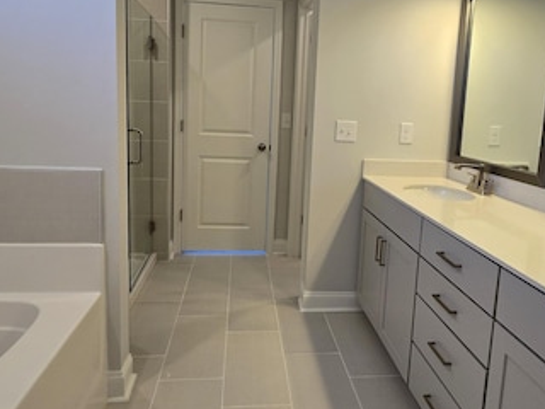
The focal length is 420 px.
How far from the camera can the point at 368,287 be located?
242cm

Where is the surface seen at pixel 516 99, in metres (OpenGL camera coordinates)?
(1.17, 0.51, -1.90)

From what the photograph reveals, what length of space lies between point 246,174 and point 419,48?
1714mm

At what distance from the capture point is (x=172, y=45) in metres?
3.14

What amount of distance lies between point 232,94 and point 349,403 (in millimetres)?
2325

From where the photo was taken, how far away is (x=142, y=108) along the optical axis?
2.89 meters

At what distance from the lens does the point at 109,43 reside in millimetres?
1566

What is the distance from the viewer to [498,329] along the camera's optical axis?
4.04 feet

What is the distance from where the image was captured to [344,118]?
238 cm

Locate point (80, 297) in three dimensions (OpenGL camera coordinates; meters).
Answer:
(-0.73, -0.34, -1.72)

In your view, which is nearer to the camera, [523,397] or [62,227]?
[523,397]

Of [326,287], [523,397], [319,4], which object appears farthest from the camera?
[326,287]

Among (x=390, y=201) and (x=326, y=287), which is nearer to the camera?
(x=390, y=201)

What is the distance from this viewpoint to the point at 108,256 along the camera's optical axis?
5.78 feet

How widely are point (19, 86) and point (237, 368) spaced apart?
1.54 meters

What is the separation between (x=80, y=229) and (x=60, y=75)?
0.59 meters

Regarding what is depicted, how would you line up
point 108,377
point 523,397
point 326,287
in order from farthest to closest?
point 326,287
point 108,377
point 523,397

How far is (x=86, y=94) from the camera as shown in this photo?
1.60m

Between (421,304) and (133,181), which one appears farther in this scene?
(133,181)

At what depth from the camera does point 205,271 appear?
324cm

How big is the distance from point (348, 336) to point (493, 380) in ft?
3.90

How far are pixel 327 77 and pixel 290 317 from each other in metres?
1.43

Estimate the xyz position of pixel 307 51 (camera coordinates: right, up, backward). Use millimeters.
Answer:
(274, 1181, -3093)
